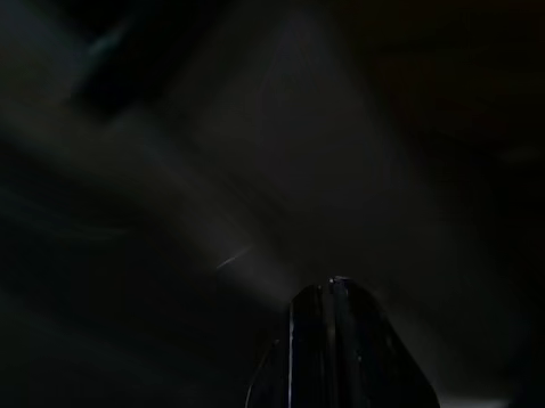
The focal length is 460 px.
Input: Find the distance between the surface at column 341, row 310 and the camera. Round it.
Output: ~8 centimetres
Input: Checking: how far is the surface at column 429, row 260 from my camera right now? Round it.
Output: ~80 centimetres
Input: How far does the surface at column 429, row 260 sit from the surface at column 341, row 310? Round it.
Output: ~77 centimetres
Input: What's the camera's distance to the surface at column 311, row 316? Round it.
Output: ~9 centimetres
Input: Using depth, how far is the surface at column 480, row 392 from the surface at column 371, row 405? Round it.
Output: ~87 centimetres
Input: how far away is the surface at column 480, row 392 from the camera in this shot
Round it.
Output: ~80 centimetres
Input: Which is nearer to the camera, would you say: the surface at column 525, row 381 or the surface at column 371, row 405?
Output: the surface at column 371, row 405
